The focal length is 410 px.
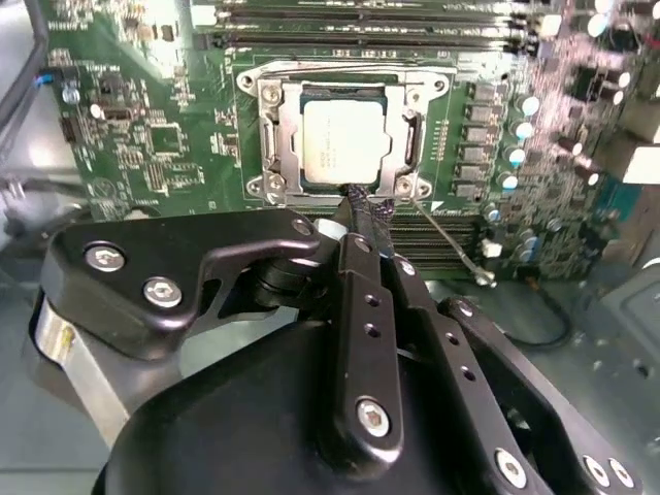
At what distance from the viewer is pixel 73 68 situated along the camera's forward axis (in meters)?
0.194

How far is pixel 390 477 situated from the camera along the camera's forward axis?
0.062 m

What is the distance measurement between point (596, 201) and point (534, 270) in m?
0.054

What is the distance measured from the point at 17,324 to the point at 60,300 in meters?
0.204

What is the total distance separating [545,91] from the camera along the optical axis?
0.202 meters

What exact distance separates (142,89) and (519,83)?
18.5cm

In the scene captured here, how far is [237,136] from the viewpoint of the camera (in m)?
0.213

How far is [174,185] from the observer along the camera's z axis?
0.743 ft

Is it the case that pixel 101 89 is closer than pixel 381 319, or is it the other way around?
pixel 381 319

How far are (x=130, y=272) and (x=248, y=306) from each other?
0.039 metres

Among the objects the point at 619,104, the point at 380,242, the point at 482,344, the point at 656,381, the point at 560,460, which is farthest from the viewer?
the point at 619,104

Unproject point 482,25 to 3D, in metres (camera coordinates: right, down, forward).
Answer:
(0.070, -0.100, 0.185)

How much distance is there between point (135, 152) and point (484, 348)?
0.645ft

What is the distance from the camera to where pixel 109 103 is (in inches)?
7.73

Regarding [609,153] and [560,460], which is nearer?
[560,460]

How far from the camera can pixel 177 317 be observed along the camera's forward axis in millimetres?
68

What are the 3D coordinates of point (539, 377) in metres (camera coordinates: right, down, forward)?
(0.052, 0.032, 0.099)

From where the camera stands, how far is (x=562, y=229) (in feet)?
0.801

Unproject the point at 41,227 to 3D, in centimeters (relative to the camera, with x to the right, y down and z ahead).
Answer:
(-17.6, -1.1, 24.9)

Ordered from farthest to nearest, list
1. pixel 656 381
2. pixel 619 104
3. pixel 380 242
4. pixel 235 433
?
pixel 619 104
pixel 656 381
pixel 380 242
pixel 235 433

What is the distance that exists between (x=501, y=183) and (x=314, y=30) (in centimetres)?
12.4

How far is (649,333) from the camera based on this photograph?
184mm

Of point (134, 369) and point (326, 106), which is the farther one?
point (326, 106)
